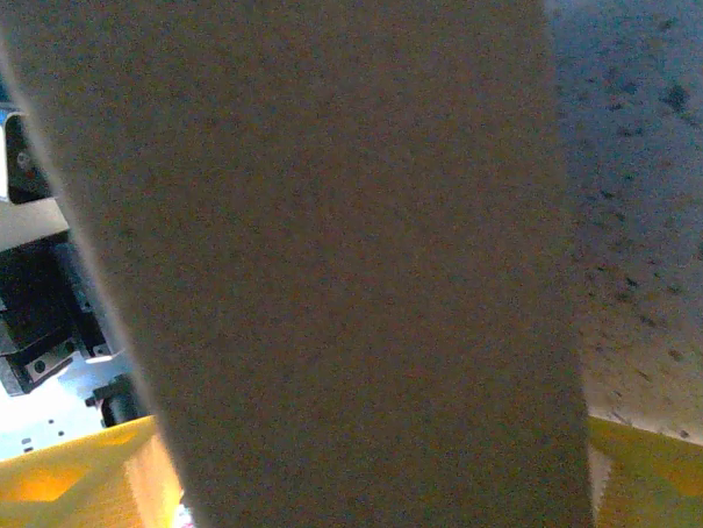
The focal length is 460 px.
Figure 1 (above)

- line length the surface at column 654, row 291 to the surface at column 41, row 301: 9.5 inches
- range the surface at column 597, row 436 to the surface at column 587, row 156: 2.1 inches
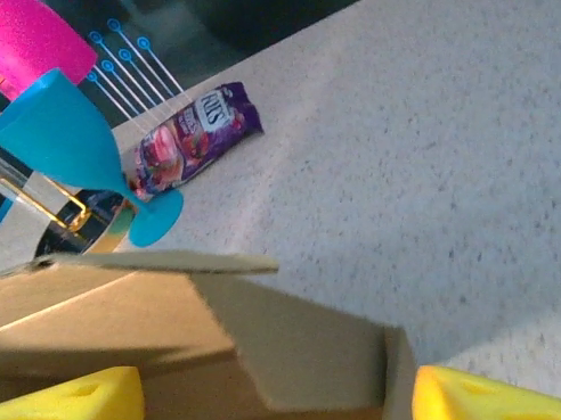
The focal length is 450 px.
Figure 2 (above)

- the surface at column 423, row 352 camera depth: 9.3 inches
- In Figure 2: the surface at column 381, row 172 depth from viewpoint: 13.3 inches
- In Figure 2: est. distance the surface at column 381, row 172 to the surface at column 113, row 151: 9.5 inches
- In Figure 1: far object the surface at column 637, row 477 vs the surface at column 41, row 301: the surface at column 41, row 301
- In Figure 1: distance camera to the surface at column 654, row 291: 3.4 inches
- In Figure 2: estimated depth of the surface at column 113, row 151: 16.1 inches
